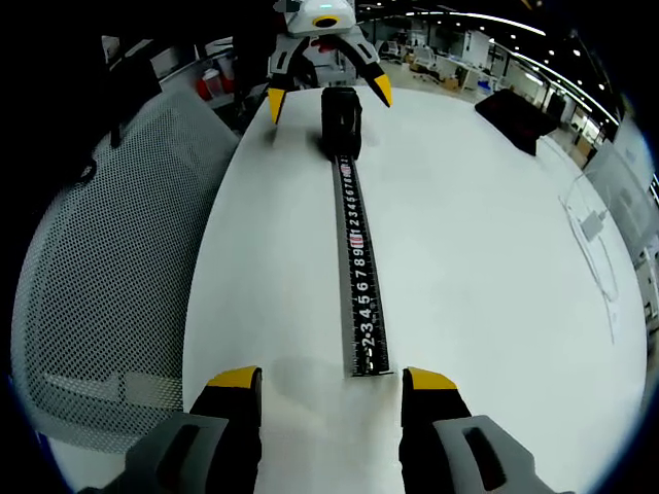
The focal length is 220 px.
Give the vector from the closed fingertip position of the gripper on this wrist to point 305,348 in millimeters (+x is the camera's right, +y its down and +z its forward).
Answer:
(-23, 0, 21)

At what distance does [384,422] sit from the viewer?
0.117m

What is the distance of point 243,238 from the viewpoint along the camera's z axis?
19.7cm

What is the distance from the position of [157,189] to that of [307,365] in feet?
0.780

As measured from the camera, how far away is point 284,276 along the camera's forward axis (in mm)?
175

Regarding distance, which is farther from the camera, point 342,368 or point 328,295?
point 328,295

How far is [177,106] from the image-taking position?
189 mm

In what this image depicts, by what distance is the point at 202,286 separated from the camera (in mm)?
173

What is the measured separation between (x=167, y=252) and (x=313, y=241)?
157 mm

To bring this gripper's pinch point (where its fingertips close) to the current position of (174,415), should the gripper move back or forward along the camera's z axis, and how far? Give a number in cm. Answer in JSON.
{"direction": "back", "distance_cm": 7.7}

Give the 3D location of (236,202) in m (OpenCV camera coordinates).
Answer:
(-0.107, -0.067, 0.223)

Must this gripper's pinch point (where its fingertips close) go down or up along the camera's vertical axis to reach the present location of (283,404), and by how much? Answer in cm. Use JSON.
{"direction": "down", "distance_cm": 3.8}

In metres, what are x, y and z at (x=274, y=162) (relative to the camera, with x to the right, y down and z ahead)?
(-0.075, -0.130, 0.257)

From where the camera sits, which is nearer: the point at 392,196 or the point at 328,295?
the point at 328,295

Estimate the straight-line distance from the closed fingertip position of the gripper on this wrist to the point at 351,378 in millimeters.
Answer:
23

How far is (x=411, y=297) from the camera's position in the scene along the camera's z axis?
0.161 meters

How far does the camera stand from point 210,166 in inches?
10.16

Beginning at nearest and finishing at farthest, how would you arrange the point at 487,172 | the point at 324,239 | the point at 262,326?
the point at 262,326, the point at 324,239, the point at 487,172

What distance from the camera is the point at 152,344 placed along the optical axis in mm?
137

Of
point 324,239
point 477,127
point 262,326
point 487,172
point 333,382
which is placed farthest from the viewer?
point 477,127

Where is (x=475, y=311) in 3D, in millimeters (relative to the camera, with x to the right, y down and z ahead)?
(121, 42, 152)

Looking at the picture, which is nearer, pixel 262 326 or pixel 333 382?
pixel 333 382

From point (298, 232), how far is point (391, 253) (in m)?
0.086

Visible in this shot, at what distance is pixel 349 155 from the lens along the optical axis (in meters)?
0.241

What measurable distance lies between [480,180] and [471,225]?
0.098m

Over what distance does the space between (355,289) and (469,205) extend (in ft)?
0.562

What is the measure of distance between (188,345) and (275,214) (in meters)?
0.148
